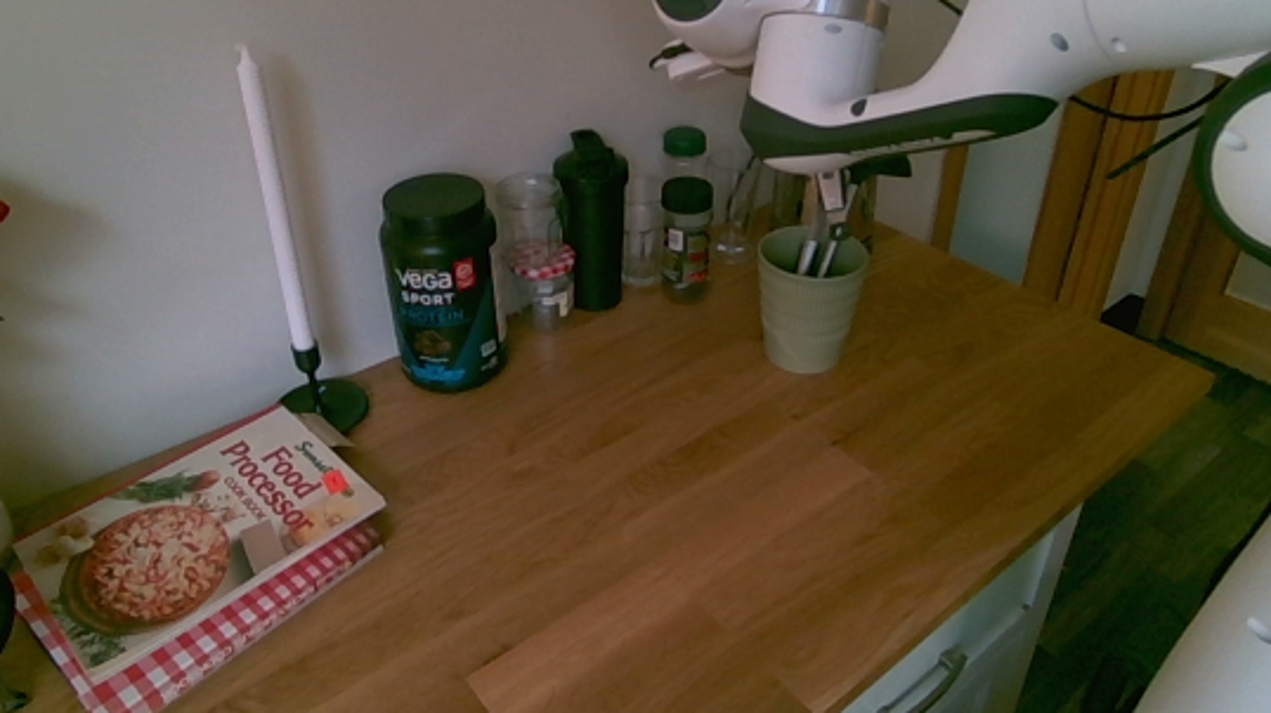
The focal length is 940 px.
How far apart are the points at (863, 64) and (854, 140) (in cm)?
8.0
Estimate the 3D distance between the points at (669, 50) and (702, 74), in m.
0.056
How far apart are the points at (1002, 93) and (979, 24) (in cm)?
4.2
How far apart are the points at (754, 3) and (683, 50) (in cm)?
18.2
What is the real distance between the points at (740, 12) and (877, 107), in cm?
13.5
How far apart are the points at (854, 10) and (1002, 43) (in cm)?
17.0
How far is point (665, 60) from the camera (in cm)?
89.4
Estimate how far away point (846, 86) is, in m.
0.696
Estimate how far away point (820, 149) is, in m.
0.685
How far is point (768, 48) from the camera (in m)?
0.718
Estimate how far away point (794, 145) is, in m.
0.697
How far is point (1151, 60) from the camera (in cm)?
48.8
